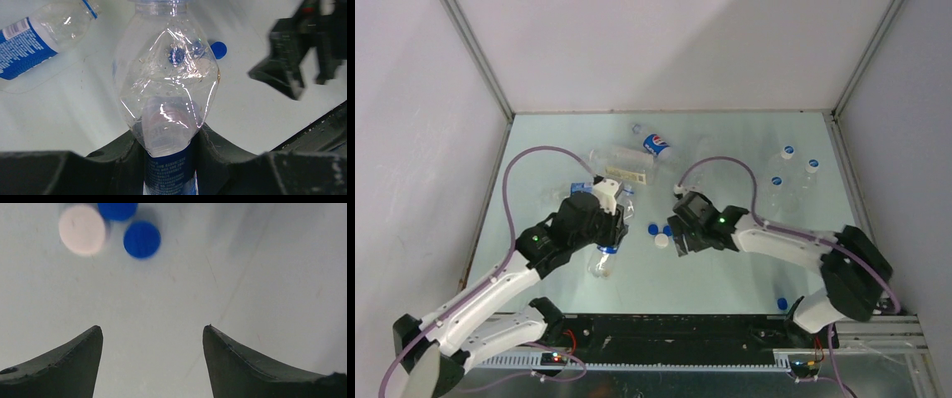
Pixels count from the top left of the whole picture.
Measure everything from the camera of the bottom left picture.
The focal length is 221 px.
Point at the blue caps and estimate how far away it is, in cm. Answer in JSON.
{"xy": [141, 239], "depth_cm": 17.7}
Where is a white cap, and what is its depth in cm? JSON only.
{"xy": [82, 228], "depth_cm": 17.5}
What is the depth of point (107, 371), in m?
0.231
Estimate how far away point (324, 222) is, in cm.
17.1
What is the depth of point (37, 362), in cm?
8.8
